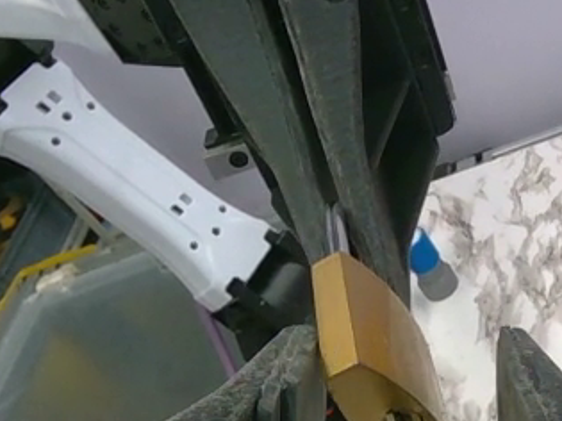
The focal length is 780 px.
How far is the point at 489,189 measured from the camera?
720 mm

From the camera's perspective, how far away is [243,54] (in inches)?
7.40

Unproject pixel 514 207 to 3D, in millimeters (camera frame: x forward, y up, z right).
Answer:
(683, 3, 213)

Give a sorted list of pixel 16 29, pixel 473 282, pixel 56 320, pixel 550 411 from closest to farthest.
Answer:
pixel 550 411
pixel 16 29
pixel 473 282
pixel 56 320

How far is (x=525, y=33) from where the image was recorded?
2.378 ft

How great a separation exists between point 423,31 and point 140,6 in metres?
0.146

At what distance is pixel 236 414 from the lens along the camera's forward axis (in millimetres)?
100

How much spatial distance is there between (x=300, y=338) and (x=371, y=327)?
0.042ft

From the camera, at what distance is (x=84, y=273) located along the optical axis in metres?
1.039

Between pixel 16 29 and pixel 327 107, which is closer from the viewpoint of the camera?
pixel 327 107

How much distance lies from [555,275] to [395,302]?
49.0cm

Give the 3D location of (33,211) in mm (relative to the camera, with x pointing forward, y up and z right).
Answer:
(2992, -7, -861)

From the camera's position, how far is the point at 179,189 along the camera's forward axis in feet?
1.828

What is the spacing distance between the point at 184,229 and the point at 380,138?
14.41 inches

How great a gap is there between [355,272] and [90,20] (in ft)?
0.867

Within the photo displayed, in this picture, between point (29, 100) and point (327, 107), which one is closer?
point (327, 107)

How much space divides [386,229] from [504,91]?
0.634 meters

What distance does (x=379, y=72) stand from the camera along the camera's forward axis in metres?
0.209

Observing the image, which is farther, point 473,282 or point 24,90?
point 473,282

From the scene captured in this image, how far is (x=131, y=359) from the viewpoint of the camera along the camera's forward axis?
845 mm

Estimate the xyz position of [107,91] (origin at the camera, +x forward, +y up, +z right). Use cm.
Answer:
(84.7, 12.0, -17.0)

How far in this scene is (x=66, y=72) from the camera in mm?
553

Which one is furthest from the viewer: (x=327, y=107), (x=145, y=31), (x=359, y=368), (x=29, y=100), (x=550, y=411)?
(x=29, y=100)
